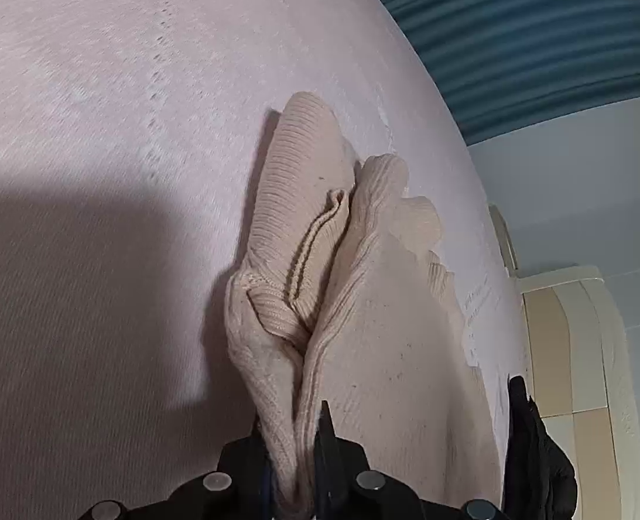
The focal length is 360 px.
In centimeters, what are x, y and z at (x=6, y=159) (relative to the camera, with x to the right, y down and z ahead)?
(-9.2, -3.6, 7.5)

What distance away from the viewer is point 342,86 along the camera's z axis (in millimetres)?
335

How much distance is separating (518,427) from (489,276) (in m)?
0.368

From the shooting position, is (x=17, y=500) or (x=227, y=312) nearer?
(x=17, y=500)

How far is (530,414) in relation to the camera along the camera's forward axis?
26.98 inches

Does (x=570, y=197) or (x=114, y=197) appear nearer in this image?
(x=114, y=197)

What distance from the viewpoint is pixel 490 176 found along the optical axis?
2051mm

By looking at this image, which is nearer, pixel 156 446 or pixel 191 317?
pixel 156 446

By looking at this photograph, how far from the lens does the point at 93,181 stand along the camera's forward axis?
0.101 m

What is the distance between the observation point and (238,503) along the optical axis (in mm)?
62

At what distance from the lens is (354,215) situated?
17.9cm

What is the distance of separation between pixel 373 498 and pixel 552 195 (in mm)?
2486

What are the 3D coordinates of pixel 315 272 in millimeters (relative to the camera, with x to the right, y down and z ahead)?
(-2, 5, 147)

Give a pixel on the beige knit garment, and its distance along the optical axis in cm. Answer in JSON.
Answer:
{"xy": [378, 335], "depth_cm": 18.8}

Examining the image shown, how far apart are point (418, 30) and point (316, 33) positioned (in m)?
1.676

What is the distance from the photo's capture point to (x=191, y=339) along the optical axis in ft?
0.381

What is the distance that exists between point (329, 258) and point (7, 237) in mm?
123

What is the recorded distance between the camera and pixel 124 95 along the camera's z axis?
120 millimetres
